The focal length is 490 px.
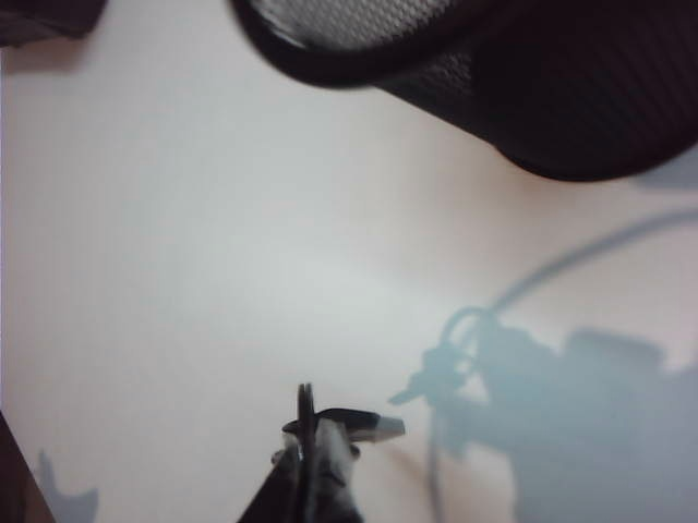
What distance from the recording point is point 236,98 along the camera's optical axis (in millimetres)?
277

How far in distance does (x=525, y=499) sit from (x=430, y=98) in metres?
0.128

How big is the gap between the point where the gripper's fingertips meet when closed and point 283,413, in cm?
14.7

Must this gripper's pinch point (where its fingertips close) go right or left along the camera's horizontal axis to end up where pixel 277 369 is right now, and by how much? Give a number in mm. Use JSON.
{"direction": "left", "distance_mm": 29}

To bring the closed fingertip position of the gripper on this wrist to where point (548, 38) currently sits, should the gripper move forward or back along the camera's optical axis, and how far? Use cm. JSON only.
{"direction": "back", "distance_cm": 1.8}

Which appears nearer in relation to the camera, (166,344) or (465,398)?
(465,398)

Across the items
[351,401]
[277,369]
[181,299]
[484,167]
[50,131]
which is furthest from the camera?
[50,131]

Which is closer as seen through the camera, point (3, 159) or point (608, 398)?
point (608, 398)

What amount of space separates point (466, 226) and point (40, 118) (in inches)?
21.40

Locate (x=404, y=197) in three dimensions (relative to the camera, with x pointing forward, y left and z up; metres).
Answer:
(0.193, -0.019, 0.024)

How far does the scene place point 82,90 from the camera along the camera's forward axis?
1.481ft

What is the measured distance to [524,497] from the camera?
155mm

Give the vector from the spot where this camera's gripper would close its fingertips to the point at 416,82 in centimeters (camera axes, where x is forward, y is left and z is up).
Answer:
(-1.1, -1.9, 6.7)

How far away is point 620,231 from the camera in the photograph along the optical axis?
0.140 m

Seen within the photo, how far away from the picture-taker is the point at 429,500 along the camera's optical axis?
0.179 meters

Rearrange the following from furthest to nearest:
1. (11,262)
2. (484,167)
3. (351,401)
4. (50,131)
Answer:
(11,262) → (50,131) → (351,401) → (484,167)

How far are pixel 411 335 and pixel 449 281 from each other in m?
0.026

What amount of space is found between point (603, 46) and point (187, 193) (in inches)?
10.57

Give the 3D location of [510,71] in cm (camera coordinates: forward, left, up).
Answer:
(8.4, -2.6, 3.2)

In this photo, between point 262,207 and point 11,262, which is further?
point 11,262

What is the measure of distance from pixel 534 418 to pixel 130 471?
294mm

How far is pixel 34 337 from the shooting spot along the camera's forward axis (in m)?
0.502

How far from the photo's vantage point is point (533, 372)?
15.5 centimetres

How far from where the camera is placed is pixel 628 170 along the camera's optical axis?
138 millimetres

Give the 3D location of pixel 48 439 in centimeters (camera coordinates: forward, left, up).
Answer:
(45.5, 28.1, -16.5)

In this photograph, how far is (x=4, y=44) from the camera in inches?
23.65
